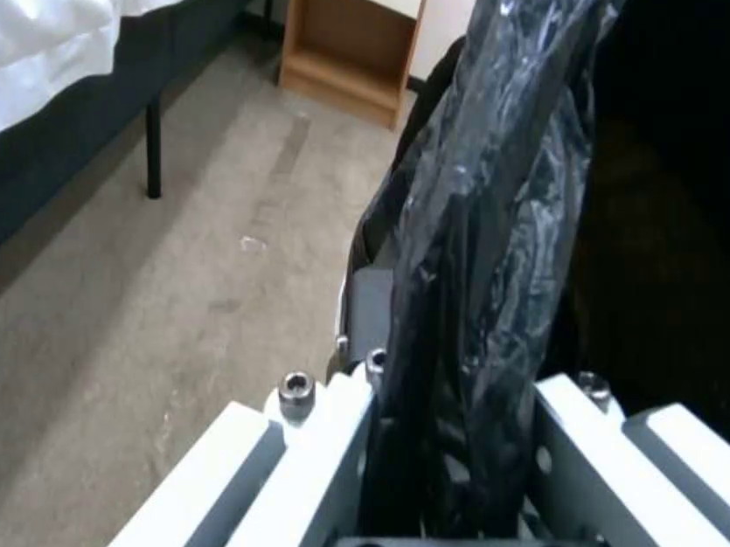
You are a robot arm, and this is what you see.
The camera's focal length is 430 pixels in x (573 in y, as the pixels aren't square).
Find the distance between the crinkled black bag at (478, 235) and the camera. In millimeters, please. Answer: 74 millimeters from the camera.
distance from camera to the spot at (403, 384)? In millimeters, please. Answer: 83 millimeters or so.
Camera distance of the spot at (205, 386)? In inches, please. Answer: Somewhere near 25.2 inches.
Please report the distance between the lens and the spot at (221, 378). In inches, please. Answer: It's about 25.9 inches away.
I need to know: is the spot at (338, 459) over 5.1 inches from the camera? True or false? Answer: False
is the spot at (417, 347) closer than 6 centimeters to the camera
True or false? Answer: False
